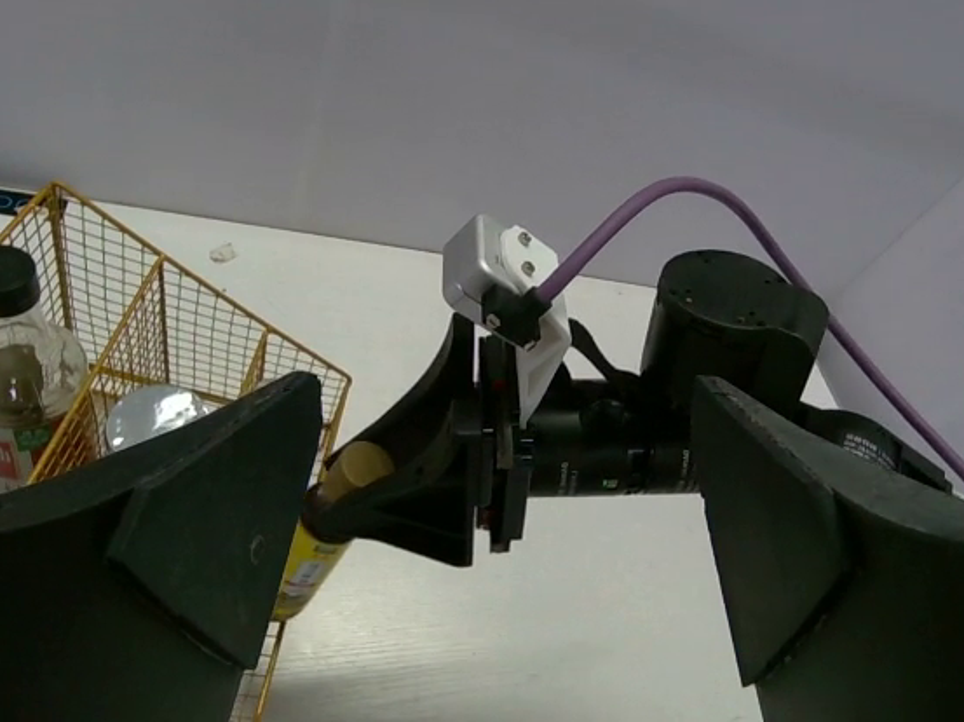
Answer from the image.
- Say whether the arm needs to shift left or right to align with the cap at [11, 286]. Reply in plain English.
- Left, as far as I can tell.
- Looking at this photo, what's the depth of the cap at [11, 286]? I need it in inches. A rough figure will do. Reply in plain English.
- About 13 in from the camera.
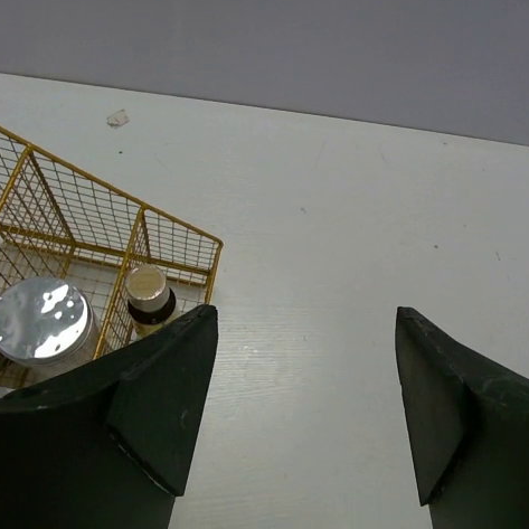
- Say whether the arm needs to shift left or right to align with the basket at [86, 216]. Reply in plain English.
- Left, as far as I can tell.
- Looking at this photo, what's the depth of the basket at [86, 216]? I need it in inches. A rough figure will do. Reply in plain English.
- About 20 in from the camera.
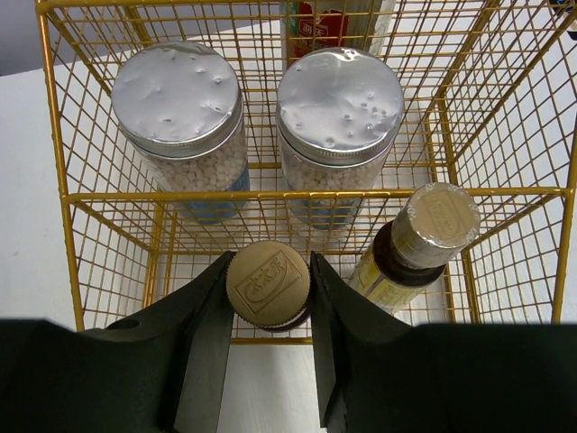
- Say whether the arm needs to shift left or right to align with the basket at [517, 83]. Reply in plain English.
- Right, as far as I can tell.
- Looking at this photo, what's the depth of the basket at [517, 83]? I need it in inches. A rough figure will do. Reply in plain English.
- About 8 in from the camera.
